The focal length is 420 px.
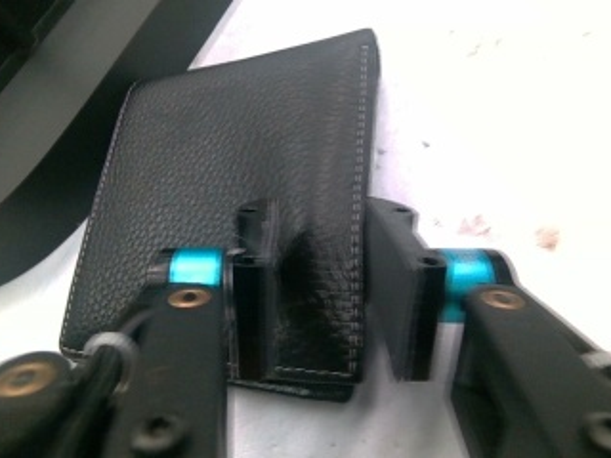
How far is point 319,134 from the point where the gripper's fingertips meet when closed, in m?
0.03

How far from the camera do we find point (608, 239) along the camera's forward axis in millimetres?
105

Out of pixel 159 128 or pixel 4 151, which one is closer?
pixel 159 128

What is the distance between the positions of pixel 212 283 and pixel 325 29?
13.7cm

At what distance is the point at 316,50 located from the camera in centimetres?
13.8

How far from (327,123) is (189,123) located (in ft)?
0.17

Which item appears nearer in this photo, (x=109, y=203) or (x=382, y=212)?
(x=382, y=212)

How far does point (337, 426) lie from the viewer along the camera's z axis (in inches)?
4.07

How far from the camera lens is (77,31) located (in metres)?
0.24

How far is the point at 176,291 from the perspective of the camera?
2.84 inches

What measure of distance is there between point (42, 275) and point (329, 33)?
153mm

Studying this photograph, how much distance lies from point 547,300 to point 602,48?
0.08 meters

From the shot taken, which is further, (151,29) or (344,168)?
(151,29)

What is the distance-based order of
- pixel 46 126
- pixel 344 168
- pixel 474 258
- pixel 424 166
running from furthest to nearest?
pixel 46 126
pixel 424 166
pixel 344 168
pixel 474 258

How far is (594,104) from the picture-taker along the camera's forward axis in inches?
4.80

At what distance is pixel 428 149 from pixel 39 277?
6.10 inches

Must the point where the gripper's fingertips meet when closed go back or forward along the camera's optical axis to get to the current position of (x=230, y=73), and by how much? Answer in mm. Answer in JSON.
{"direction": "forward", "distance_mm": 33}

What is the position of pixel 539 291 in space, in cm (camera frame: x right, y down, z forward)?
(5.7, 1.5, 10.4)

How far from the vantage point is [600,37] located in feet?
0.43

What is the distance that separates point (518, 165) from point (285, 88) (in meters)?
0.07

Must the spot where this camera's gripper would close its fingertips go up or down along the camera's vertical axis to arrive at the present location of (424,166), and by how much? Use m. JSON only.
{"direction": "up", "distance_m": 0.027}

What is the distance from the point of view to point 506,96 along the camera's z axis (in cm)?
13.2

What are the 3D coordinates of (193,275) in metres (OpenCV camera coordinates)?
(-0.022, 0.009, 0.079)

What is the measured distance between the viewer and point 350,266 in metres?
0.10

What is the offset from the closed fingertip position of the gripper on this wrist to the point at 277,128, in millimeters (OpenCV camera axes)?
(-12, -38, 11)

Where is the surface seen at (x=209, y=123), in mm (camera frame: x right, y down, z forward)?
(-32, -35, 137)

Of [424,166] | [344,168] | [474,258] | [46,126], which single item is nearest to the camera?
[474,258]
